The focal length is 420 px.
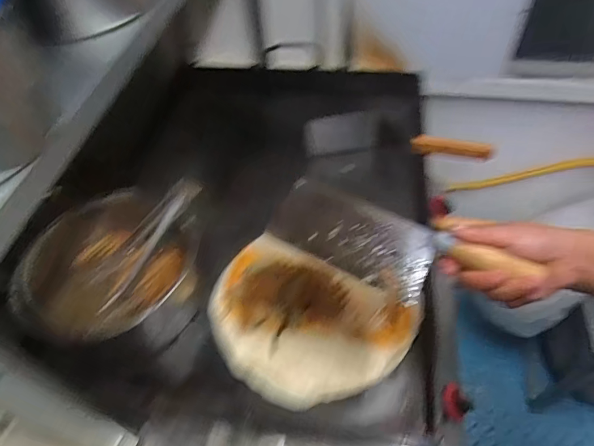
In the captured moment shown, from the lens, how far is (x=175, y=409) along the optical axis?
0.482m

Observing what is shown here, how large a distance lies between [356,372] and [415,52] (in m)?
0.868

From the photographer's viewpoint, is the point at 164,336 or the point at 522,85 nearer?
the point at 164,336

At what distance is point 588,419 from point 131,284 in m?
1.434

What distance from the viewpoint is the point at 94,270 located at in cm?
54.5

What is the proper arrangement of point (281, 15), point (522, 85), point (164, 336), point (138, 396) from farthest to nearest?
1. point (281, 15)
2. point (522, 85)
3. point (164, 336)
4. point (138, 396)

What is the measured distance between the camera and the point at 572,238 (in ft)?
1.243

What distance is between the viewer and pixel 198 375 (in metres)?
0.516

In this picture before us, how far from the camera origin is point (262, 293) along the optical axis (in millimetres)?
535

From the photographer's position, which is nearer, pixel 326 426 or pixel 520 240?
pixel 520 240

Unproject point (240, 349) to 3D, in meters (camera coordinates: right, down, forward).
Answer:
(-0.068, 0.153, 0.512)

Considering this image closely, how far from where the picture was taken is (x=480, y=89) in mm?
899

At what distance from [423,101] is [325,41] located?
1.241 feet

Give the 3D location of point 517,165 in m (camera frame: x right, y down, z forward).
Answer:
(0.558, -0.145, 1.068)

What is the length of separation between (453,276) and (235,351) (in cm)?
27.3

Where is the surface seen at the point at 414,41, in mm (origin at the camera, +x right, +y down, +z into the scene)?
(286, -441, 1029)

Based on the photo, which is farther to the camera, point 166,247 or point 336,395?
point 166,247

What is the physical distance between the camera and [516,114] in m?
0.933

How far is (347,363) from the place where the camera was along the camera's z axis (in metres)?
0.499

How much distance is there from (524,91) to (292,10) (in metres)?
0.574

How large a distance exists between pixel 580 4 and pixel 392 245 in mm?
866

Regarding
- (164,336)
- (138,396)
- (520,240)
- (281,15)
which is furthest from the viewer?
(281,15)

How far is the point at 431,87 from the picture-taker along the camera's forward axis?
875mm
